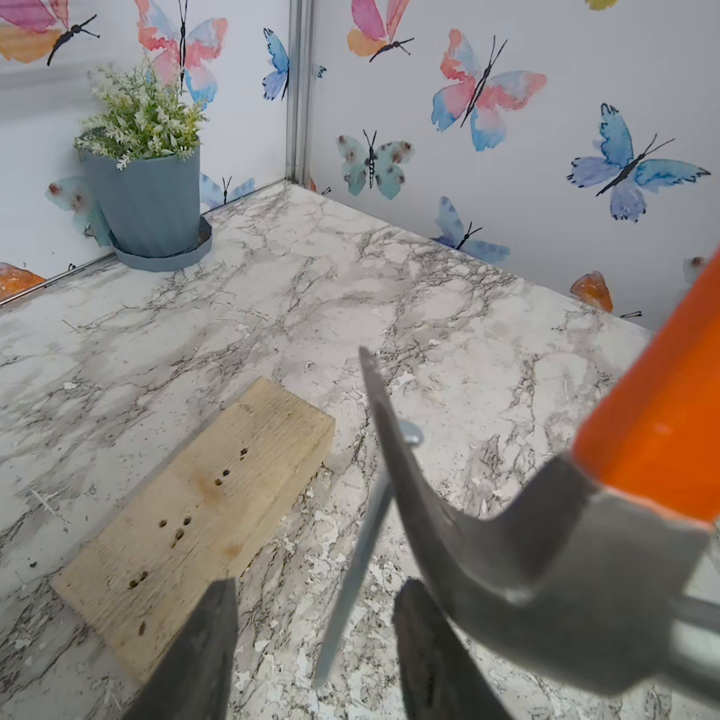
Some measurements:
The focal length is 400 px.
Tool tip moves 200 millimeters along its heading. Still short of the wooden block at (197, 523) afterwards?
no
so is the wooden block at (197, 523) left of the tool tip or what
yes
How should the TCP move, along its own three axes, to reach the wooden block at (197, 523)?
left by 74 millimeters, down by 119 millimeters and forward by 132 millimeters
